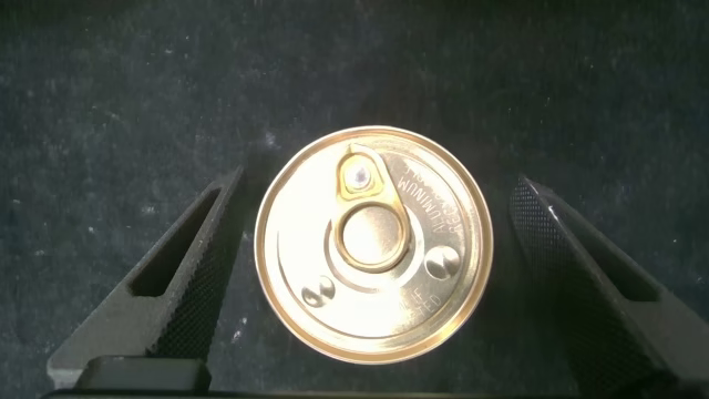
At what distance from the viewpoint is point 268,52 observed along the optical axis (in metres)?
0.131

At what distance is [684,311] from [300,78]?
126mm

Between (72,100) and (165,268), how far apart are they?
0.091 meters

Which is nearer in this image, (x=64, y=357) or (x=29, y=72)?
(x=64, y=357)

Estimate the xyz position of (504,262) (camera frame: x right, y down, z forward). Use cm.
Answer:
(5.8, 2.2, 13.6)

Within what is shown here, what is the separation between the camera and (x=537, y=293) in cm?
13.7

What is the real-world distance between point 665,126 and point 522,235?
71 millimetres

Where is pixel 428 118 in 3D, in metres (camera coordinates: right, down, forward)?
(0.028, -0.031, 0.132)

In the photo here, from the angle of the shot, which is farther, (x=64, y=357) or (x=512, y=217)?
(x=512, y=217)

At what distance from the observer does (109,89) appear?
0.132 meters

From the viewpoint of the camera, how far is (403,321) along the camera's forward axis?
0.101 metres

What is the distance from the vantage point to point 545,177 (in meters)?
0.134

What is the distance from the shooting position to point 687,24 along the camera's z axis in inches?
5.07

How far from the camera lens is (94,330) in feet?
0.234

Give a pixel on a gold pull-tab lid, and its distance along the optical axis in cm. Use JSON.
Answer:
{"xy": [372, 258], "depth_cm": 10.0}

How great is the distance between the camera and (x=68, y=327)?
139 mm

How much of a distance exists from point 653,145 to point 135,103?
193 mm
